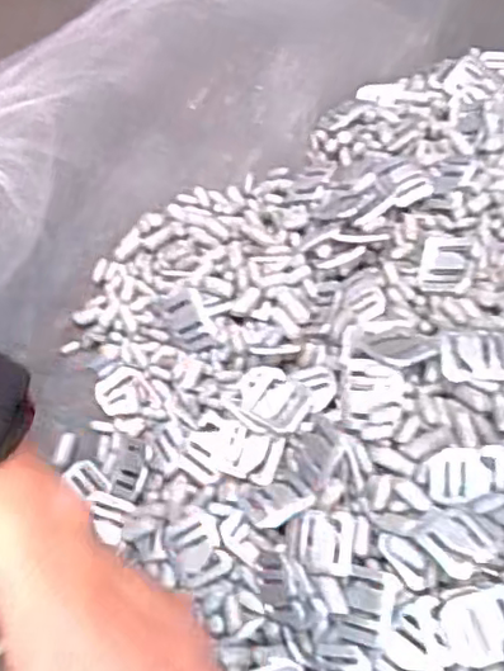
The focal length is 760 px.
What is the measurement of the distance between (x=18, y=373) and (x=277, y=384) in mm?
144

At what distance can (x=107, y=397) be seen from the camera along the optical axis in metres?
0.459

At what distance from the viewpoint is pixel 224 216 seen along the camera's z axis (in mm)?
498

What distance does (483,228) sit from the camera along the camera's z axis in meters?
0.433

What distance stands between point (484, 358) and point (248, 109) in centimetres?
25.3

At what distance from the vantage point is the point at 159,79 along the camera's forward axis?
0.508m

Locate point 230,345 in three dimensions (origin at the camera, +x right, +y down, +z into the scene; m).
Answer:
(-0.012, 0.006, 0.435)

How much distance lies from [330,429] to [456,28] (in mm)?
340

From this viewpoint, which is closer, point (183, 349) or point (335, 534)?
point (335, 534)

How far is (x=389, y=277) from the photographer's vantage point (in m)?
0.430

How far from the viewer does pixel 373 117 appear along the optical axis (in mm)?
508

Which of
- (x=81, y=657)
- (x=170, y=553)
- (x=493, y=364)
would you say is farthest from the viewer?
(x=170, y=553)

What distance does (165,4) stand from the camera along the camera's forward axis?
20.03 inches

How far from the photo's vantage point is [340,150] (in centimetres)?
49.8

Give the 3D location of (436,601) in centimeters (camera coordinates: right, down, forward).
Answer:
(8.4, 12.2, 33.8)

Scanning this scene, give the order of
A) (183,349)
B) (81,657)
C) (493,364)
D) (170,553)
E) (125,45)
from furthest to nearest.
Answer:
1. (125,45)
2. (183,349)
3. (170,553)
4. (493,364)
5. (81,657)

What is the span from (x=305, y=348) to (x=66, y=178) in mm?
175

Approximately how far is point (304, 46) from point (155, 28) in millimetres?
104

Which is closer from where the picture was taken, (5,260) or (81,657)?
(81,657)

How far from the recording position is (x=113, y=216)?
49.7 cm

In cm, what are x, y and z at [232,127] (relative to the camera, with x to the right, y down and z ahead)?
(-1.3, -14.0, 52.1)
